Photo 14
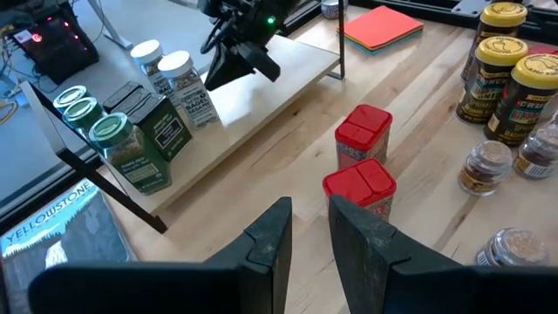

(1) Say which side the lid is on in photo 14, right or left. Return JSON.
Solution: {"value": "right"}
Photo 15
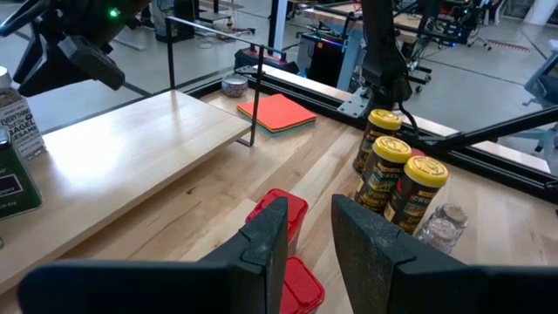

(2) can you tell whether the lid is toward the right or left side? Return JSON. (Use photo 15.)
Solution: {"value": "right"}
